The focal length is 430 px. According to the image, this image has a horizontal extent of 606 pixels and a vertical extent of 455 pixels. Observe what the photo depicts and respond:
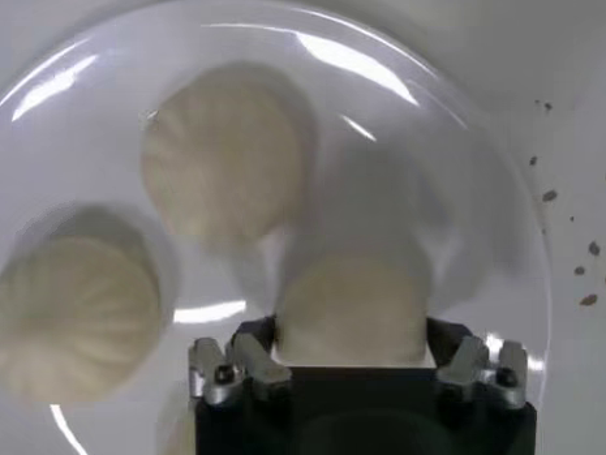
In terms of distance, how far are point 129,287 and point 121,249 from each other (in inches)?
1.12

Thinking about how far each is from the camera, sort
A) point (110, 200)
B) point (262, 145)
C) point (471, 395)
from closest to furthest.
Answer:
1. point (471, 395)
2. point (262, 145)
3. point (110, 200)

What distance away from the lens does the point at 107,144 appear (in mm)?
230

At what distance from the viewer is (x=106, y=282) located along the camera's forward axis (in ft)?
0.687

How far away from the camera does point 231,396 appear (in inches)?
5.80

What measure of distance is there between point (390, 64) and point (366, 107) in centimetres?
2.3

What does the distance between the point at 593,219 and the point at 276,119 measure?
18.6 centimetres

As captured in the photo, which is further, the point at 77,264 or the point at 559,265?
the point at 559,265

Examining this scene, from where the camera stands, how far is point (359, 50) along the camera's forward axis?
20.9 cm

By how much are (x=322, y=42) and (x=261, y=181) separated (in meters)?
0.074

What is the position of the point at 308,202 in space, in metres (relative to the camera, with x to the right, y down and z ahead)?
(0.003, -0.013, 0.232)

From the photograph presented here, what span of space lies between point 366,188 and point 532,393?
152 mm

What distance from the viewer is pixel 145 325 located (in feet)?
0.717

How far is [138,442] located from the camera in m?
0.240

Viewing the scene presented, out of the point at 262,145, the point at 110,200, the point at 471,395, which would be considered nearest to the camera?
the point at 471,395

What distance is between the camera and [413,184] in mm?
226

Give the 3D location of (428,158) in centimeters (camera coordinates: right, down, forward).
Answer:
(6.5, -3.6, 22.2)

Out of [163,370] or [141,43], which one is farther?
[163,370]

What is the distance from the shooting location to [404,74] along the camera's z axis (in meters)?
0.210

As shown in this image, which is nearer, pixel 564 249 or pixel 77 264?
pixel 77 264

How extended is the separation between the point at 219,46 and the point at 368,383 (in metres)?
0.171

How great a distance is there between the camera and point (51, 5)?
9.49 inches

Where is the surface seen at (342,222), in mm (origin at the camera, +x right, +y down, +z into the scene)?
(21, -3, 232)
